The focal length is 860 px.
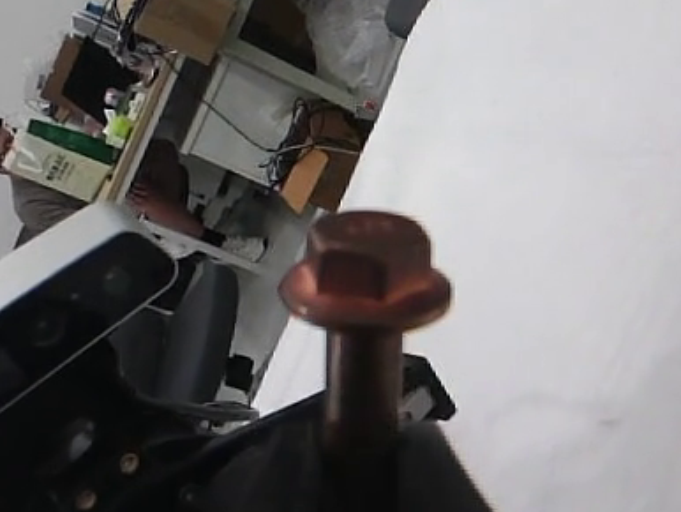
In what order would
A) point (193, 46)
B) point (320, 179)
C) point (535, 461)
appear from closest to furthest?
point (535, 461)
point (193, 46)
point (320, 179)

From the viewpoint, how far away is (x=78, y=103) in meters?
2.962

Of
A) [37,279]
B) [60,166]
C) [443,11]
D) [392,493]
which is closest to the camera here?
[392,493]

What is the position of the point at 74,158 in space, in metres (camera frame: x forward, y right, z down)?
(2.740, -0.836, -0.309)

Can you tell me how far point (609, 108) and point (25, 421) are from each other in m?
0.314

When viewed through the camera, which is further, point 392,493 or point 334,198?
point 334,198

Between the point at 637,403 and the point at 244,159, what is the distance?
235.9 centimetres

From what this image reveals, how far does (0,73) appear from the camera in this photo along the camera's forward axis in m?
3.395

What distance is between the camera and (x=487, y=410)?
0.410 m

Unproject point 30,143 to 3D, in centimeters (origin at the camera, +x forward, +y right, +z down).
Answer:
(271.6, -96.5, -35.0)

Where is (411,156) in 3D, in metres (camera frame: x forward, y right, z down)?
(0.608, 0.051, -0.071)

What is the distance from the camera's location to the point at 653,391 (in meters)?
0.318

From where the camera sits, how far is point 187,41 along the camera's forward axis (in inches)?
79.07

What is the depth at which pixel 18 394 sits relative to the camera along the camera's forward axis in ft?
0.609

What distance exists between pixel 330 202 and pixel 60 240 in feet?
7.046

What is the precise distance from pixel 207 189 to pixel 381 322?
10.500ft

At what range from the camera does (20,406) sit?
19.8 centimetres

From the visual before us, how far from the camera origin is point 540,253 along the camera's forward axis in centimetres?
42.0

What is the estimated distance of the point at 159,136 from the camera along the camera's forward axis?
110.21 inches

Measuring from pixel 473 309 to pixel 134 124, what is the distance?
7.471 feet

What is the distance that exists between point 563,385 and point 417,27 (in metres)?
0.414

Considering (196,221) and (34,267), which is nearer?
(34,267)

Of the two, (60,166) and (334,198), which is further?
(60,166)
